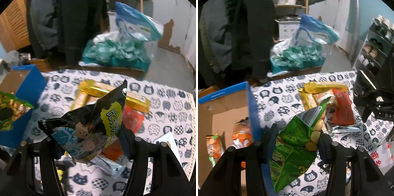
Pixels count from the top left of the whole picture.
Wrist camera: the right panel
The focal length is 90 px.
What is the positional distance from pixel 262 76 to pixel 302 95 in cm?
23.7

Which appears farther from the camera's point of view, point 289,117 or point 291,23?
point 291,23

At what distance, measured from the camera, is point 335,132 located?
26.0cm

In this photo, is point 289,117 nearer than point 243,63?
Yes

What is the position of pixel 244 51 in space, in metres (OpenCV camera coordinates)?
(-0.298, -0.277, 0.429)

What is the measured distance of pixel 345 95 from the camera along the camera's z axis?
32.4 centimetres

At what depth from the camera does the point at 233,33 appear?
1.022 feet

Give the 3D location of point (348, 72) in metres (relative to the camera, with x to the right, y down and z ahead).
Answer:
(0.287, -0.143, 0.434)

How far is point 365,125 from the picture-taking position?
0.950ft

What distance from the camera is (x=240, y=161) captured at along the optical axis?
5.8 centimetres

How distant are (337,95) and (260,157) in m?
0.332

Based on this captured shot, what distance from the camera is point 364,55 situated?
0.862 metres

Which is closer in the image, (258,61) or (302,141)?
(302,141)

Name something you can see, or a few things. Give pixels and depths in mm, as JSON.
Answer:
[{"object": "red bag", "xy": [343, 109], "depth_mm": 296}, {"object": "desk", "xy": [281, 102], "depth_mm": 307}, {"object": "open blue cardboard box", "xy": [220, 114], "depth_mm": 266}, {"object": "green snack bag", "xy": [296, 140], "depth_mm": 96}, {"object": "silver packet", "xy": [346, 130], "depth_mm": 259}]

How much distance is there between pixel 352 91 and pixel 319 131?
15.41 inches

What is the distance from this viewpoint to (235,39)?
0.345 m

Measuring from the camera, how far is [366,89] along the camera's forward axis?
0.502ft

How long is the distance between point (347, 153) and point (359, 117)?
0.337 metres
